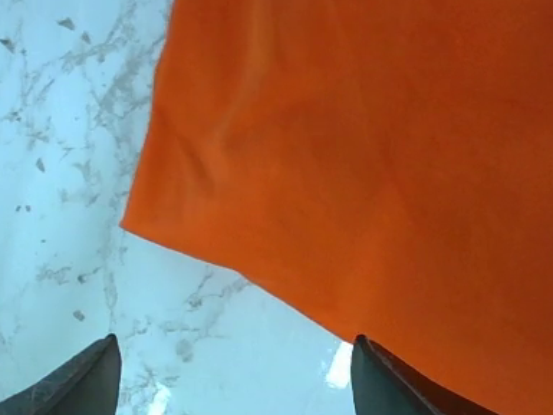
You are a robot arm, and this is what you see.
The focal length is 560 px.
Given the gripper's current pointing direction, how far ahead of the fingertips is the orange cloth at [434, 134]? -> 8.0 cm in the pointing direction.
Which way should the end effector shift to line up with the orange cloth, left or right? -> From what I can see, right.
